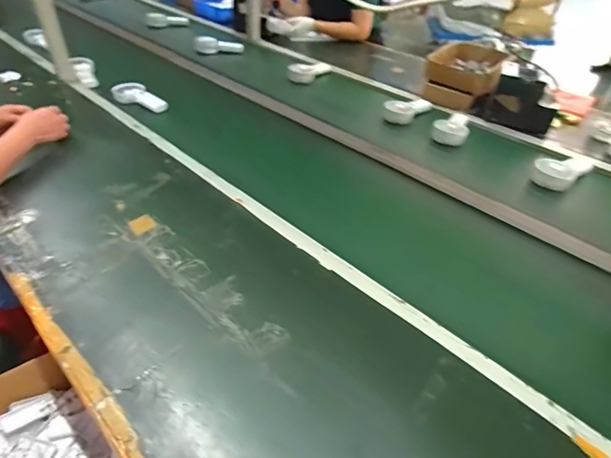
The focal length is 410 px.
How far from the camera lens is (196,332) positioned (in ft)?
2.059

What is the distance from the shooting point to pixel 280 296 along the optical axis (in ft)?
2.201

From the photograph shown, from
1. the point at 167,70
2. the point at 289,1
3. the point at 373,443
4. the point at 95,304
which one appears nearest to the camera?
the point at 373,443

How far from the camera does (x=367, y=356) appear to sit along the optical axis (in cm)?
60.7

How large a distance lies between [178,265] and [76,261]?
7.08 inches

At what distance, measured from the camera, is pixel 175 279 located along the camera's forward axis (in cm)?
70.4

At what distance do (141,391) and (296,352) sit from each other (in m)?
0.219

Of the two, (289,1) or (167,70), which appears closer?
(167,70)

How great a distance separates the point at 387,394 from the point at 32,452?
67.1 centimetres

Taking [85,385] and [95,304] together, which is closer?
[85,385]

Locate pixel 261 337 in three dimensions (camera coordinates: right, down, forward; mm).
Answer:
(-67, 165, 626)

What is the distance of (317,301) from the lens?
2.179 feet

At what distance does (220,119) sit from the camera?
1.146 meters

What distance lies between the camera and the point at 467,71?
1.287m

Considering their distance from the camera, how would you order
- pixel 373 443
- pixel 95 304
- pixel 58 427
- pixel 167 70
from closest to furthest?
pixel 373 443 < pixel 95 304 < pixel 58 427 < pixel 167 70

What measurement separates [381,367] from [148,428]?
323 mm

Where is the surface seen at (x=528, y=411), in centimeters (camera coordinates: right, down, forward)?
(29.4, 24.1, 54.5)

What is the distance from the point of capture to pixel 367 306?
2.172 feet

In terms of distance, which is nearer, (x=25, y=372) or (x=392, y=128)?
(x=25, y=372)

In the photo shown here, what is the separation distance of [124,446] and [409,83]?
1760 mm

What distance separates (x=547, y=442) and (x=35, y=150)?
1.082m

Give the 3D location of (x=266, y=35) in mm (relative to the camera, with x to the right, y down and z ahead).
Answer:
(-163, -802, 1706)

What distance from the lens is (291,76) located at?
1395mm
